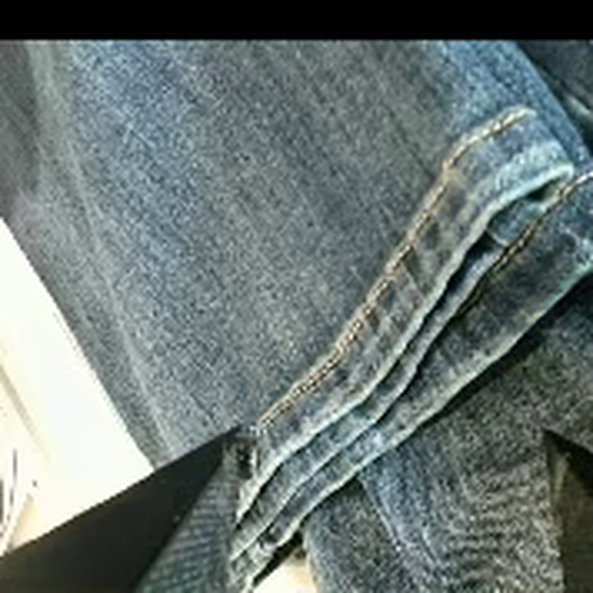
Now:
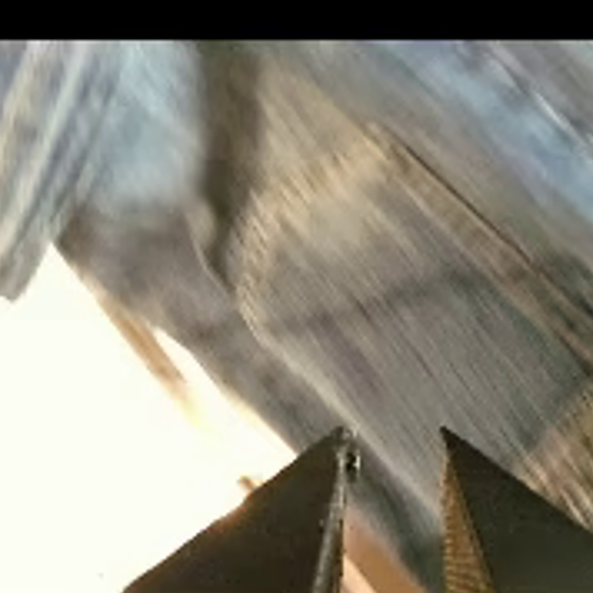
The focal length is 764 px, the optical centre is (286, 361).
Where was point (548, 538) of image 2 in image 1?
on the gripper
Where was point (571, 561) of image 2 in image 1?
on the gripper
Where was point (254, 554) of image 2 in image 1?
on the gripper
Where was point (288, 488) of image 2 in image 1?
on the gripper
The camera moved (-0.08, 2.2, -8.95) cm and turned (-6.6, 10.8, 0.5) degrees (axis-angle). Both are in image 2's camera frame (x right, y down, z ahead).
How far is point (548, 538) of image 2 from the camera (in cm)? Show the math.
In image 1: it moves with the camera, so can't triangulate
Depth: about 11.2 cm
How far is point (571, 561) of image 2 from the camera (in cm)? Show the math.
In image 1: it moves with the camera, so can't triangulate
Depth: about 10.5 cm
